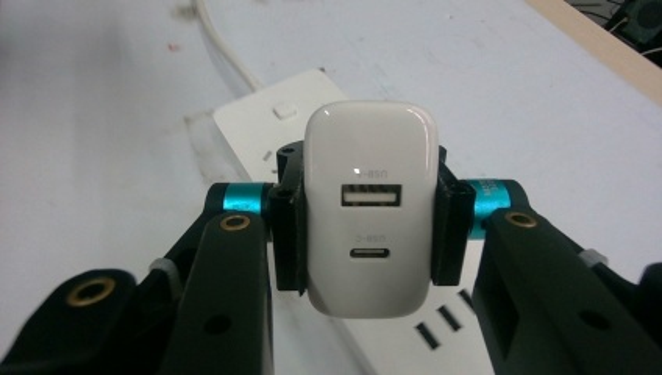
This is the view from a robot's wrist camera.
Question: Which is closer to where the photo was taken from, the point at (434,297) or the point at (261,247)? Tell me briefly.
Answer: The point at (261,247), by the look of it.

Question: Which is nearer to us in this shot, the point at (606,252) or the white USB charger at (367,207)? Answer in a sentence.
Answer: It's the white USB charger at (367,207).

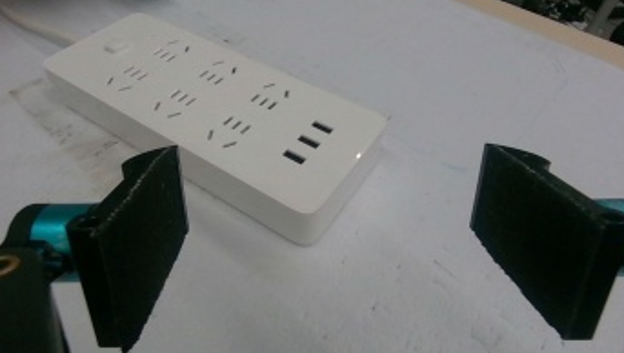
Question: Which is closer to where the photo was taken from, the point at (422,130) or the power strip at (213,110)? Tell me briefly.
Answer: The power strip at (213,110), by the look of it.

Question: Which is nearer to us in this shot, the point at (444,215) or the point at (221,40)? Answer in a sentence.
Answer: It's the point at (444,215).

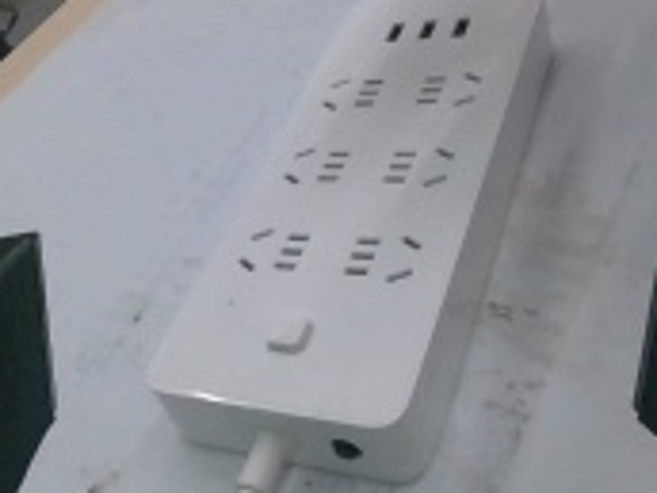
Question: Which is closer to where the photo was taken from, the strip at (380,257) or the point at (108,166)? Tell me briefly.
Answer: The strip at (380,257), by the look of it.

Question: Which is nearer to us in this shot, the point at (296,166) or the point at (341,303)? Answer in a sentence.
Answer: It's the point at (341,303).

